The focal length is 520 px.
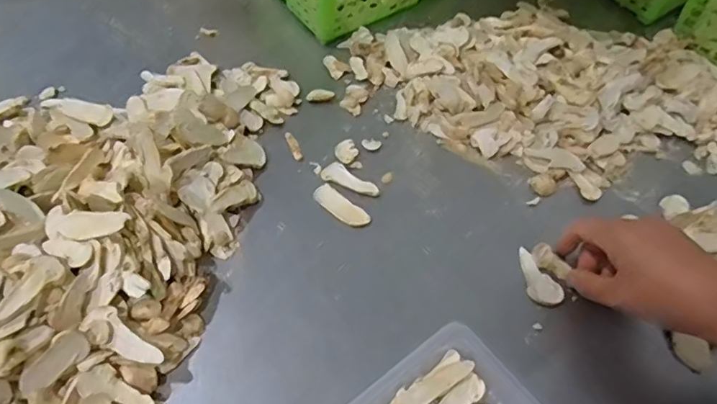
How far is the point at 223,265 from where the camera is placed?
0.451 m

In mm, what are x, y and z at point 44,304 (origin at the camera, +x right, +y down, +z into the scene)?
(-234, 76, 377)

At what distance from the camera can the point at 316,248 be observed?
46.6 centimetres

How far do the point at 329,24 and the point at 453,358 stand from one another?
0.400m

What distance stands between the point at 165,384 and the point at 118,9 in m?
0.480

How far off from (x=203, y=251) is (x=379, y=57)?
0.308 meters

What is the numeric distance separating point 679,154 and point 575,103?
0.420ft

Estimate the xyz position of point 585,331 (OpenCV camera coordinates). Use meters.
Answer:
(0.191, 0.109, 0.442)

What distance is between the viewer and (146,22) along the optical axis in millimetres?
636

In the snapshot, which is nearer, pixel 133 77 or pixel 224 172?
pixel 224 172

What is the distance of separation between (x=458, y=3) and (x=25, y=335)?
2.060 ft

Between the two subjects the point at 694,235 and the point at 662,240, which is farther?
the point at 694,235

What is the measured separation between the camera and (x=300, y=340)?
423 millimetres

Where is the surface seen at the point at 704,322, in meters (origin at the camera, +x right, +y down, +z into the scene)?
(0.233, 0.082, 0.357)

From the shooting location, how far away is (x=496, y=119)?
1.812 feet

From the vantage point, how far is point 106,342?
37.3cm

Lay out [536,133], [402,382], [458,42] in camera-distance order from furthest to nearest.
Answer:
1. [458,42]
2. [536,133]
3. [402,382]

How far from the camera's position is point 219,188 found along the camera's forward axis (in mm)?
469

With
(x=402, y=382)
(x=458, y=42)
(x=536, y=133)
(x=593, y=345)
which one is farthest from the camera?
(x=458, y=42)

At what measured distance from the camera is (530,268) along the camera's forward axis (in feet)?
1.528

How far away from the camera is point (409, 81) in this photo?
578 mm

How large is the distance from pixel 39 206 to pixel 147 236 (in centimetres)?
10.2

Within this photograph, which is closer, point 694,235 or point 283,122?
point 694,235
